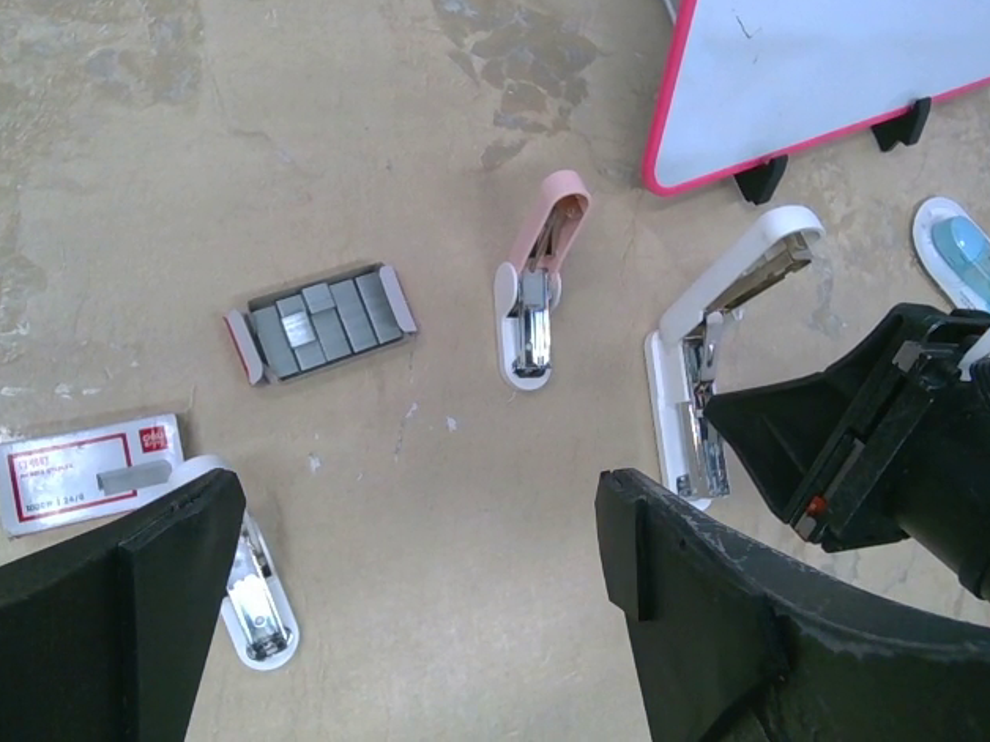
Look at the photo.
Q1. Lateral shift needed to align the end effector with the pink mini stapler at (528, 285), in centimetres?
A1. Roughly 4.2 cm right for the pink mini stapler at (528, 285).

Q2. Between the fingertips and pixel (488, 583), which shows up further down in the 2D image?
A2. In the 2D image, pixel (488, 583) appears further down.

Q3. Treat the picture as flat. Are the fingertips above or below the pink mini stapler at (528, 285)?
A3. The fingertips appear below the pink mini stapler at (528, 285) in the picture.

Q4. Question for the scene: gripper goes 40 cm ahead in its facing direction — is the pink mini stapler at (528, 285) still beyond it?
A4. no

